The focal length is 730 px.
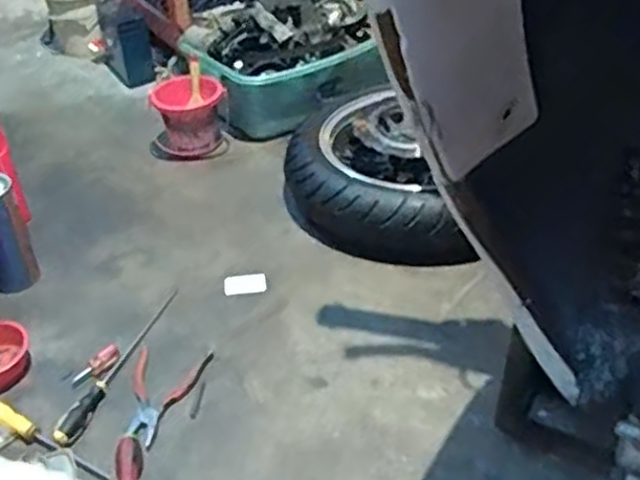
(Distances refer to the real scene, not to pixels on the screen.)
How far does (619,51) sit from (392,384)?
628 mm

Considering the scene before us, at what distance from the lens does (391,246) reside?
1286 millimetres

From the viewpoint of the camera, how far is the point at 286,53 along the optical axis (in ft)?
5.244

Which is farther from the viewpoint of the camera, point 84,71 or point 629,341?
point 84,71

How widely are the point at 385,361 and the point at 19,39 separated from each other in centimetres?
176.7

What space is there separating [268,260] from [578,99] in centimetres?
78.8

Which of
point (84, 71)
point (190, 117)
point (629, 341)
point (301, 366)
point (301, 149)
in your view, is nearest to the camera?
point (629, 341)

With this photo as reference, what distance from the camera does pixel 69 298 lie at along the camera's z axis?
48.86 inches

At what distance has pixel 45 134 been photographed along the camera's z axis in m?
1.840

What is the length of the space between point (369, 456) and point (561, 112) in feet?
1.812

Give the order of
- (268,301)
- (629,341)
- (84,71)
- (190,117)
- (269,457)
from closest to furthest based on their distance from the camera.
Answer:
(629,341), (269,457), (268,301), (190,117), (84,71)

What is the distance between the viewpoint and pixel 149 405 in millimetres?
1037

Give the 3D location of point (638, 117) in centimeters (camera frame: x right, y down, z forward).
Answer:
(24.3, -9.3, 59.5)

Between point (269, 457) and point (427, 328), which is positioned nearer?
point (269, 457)

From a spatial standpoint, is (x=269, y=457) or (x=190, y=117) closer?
(x=269, y=457)

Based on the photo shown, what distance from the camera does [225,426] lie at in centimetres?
100.9

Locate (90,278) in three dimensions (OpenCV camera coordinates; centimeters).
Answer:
(-41.5, 6.9, 128.0)

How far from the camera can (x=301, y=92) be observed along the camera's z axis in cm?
163.3

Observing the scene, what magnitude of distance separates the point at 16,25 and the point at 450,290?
5.723 ft

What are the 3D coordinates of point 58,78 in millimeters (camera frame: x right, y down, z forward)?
(-707, -438, 1921)

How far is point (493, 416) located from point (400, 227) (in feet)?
1.233

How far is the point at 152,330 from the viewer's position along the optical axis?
116.3 centimetres

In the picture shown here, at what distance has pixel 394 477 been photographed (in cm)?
94.4
